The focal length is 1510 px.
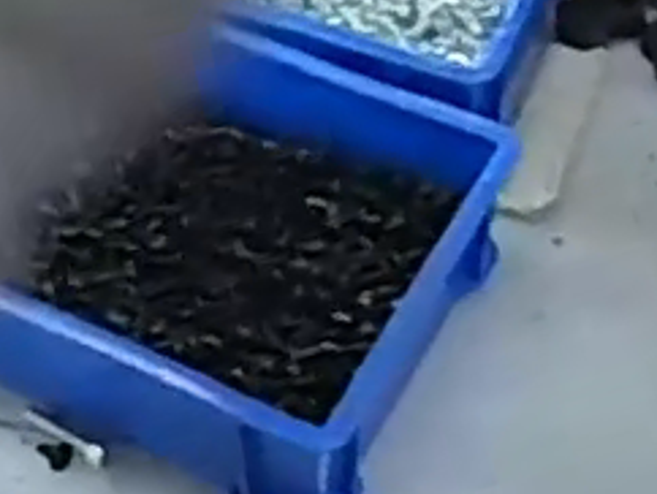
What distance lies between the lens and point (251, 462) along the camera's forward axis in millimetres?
493

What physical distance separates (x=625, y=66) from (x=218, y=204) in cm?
18.9

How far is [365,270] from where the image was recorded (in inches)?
20.61

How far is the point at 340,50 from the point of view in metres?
0.562

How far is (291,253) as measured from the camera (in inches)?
21.02

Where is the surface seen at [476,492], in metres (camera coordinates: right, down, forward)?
(0.050, 0.083, 0.510)

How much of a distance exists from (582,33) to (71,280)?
245 millimetres

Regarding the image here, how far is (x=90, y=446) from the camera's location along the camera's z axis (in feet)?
1.694

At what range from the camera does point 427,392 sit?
0.532 metres

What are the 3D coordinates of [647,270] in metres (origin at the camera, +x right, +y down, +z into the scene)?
(0.119, 0.009, 0.556)

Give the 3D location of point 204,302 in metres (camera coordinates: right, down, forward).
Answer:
(-0.041, 0.019, 0.523)

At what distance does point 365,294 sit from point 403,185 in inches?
2.39

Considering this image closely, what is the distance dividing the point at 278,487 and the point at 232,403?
4.3cm

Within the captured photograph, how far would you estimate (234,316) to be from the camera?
0.518 metres

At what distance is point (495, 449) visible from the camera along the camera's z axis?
518 mm

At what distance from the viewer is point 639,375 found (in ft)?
1.735

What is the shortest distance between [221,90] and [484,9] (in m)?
0.105

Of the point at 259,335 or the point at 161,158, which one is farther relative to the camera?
the point at 161,158
